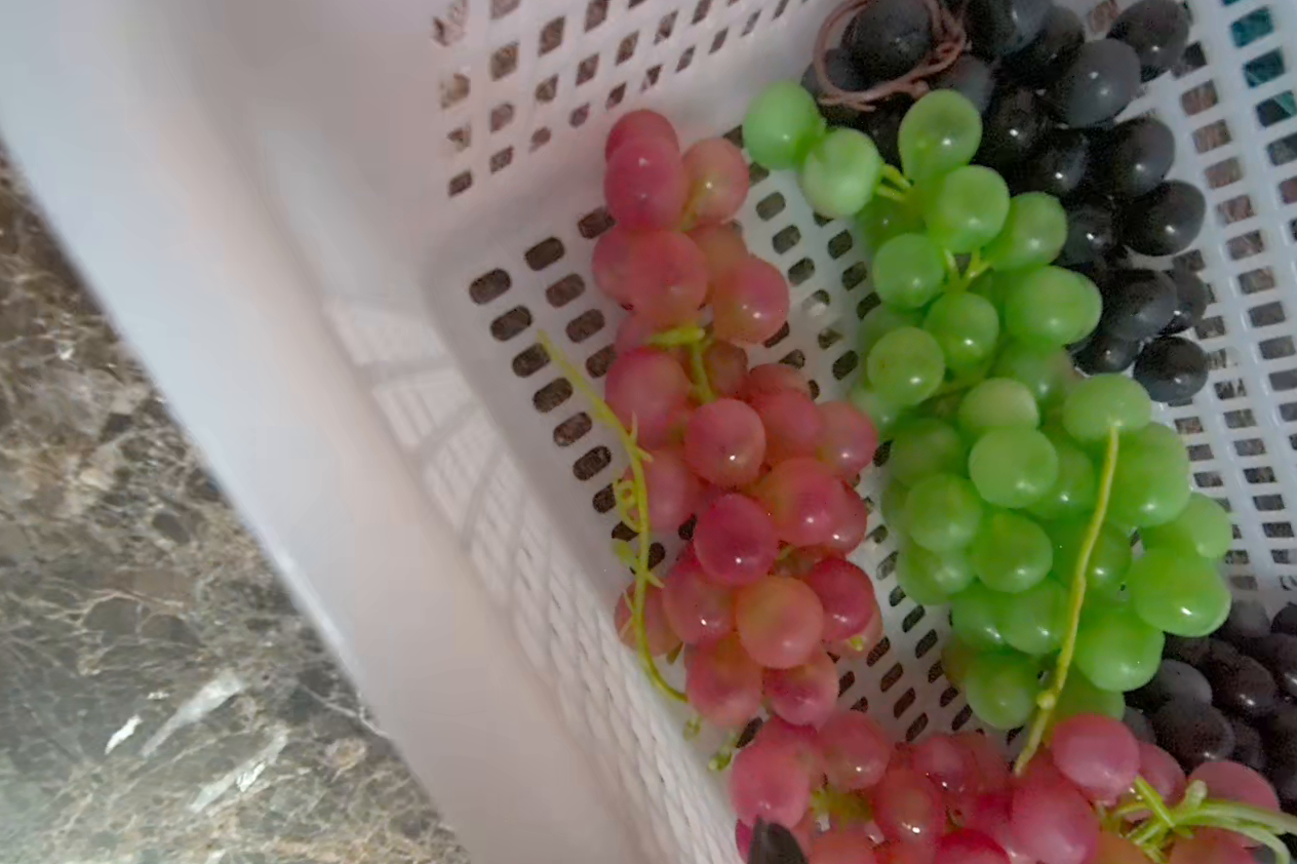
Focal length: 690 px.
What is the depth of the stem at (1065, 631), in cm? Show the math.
True size ~ 6.9 cm
Endpoints: (1028, 764), (1118, 449)
Size in pixels = sqrt((1118 - 1028)**2 + (764 - 449)**2) = 328 px
Distance from the camera = focal length * true size / size in pixels = 690 * 6.9 / 328 = 14.5 cm
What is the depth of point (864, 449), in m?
0.154
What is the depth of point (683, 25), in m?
0.132
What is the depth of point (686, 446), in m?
0.147
